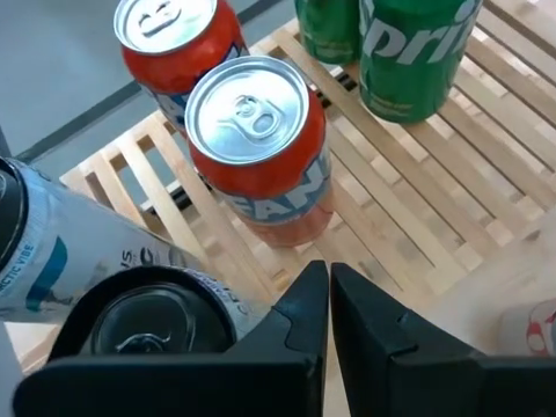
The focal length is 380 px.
### Give me the depth of the surface at [346, 187]. I need it in inches.
~10.7 in

### What's the z-distance of the surface at [349, 34] from the camera, in inches?
~10.5 in

### Range to the surface at [244, 46], in inches?
~8.2 in

